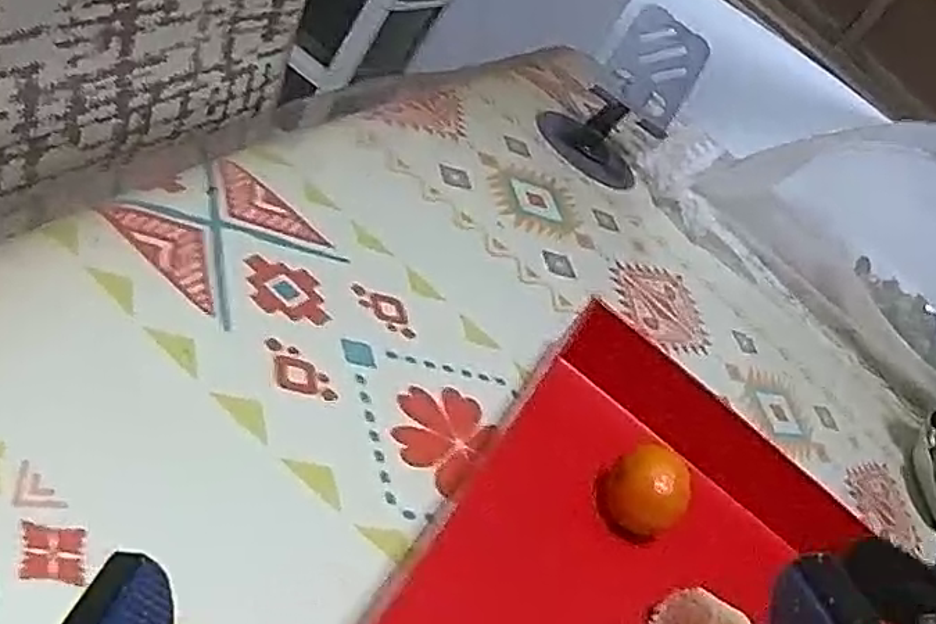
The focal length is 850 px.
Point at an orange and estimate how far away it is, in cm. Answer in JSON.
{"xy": [645, 492], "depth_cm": 29.8}
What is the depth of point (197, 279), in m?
0.29
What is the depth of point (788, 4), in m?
1.51
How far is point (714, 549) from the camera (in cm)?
33.5
